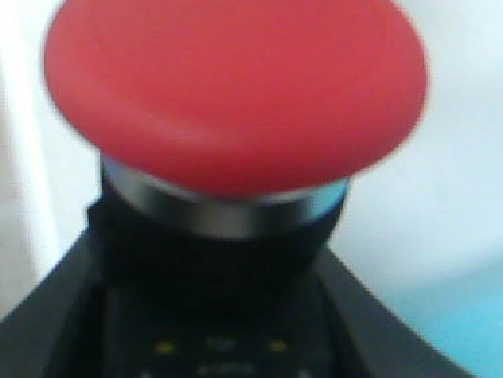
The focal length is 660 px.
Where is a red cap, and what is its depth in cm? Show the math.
Location: (234, 66)
Opposite edges: (45, 68), (427, 68)
Apparent size = 427 - 45 = 382 px
Physical size: about 4.4 cm
Depth = focal length * physical size / apparent size = 660 * 4.4 / 382 = 7.6 cm
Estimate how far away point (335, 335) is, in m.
0.080
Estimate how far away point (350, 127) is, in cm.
6.9
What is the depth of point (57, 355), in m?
0.075
